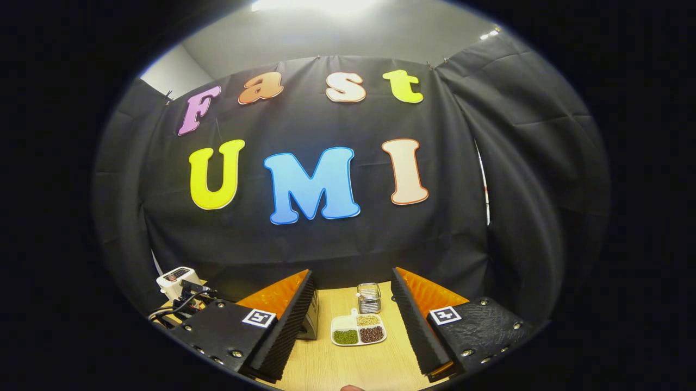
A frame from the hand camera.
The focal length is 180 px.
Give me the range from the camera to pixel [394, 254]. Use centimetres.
Roughly 67.0 centimetres
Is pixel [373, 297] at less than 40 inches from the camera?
Yes
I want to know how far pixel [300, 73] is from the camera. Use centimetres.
Roughly 65.5 centimetres
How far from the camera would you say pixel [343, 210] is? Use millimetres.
Roughly 651 millimetres
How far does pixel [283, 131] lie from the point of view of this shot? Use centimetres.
Roughly 63.0 centimetres
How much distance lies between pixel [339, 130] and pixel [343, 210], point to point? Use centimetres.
Roughly 36.8 centimetres
